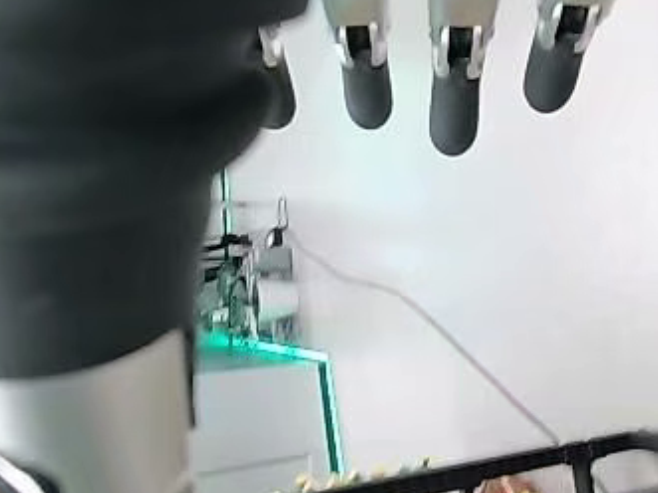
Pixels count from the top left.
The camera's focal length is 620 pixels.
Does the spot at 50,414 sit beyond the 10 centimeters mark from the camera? No.
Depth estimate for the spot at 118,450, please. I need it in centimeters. Depth: 6.5 centimeters.
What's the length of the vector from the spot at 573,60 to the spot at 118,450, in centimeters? Best guess: 14.7 centimeters.
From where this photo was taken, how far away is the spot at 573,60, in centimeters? The camera is 16.2 centimeters from the spot at 573,60.
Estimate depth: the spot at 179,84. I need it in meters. 0.057 meters or so.
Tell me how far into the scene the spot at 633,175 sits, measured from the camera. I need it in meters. Estimated at 1.056 meters.
